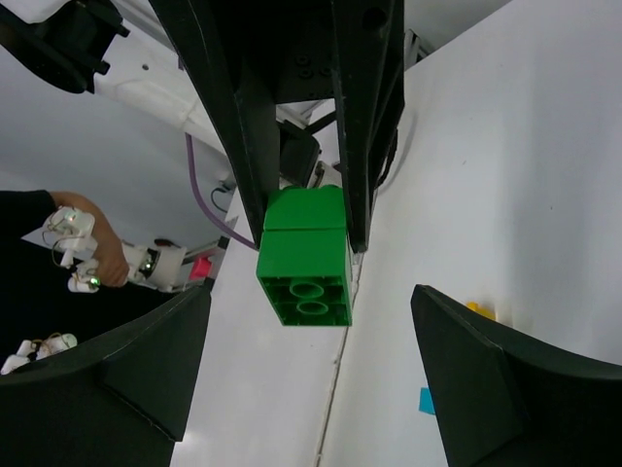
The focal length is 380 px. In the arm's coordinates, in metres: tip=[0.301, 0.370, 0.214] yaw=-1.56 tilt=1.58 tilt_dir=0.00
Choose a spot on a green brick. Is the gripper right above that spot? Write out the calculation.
Green brick: pixel (303, 265)
Going straight down, the gripper lands at: (310, 293)
Gap right in the image ≈ 0.013 m
Gap up in the image ≈ 0.000 m
Image right, in the arm's axes = (cos(yaw), sin(yaw)) = (cos(-1.56), sin(-1.56)) = (0.011, -1.000)
Image up, in the arm's axes = (-sin(yaw), cos(yaw)) = (1.000, 0.011)
Move = gap right × image right + gap up × image up = 0.013 × (0.011, -1.000) + 0.000 × (1.000, 0.011) = (0.000, -0.013) m
Goal = tip + move = (0.301, 0.370) + (0.000, -0.013) = (0.301, 0.357) m
Distance to move = √(0.000² + (-0.013)²) = 0.013 m
Lined up (within 0.02 m)? 0.013 < 0.02, so yes
